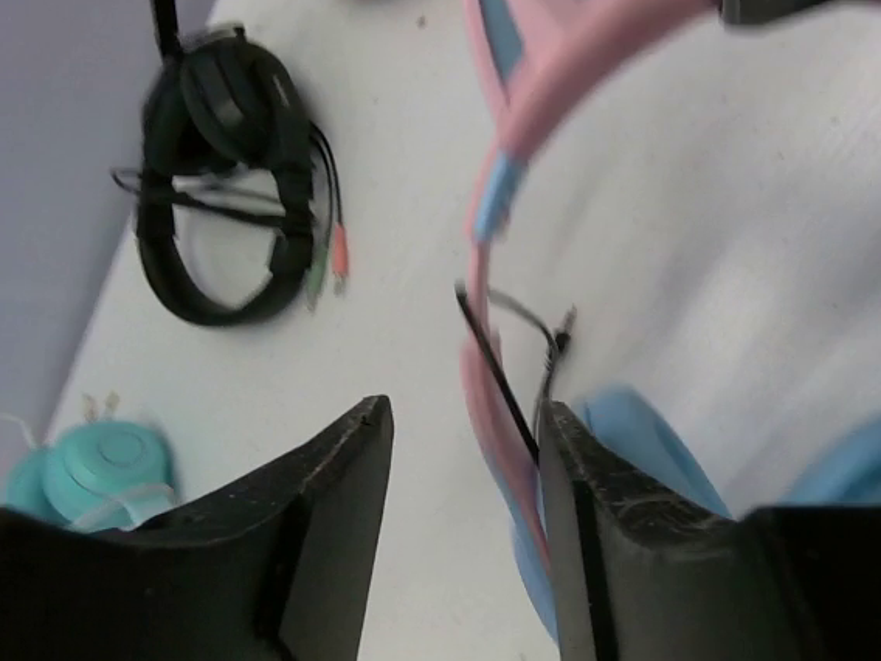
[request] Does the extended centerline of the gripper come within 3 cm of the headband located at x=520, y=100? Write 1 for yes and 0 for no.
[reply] 0
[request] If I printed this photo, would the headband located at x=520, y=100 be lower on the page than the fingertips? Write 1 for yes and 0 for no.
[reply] 0.
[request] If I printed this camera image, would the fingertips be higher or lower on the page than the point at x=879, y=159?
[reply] Lower.
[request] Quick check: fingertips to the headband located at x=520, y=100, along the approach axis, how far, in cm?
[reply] Roughly 5.8 cm.
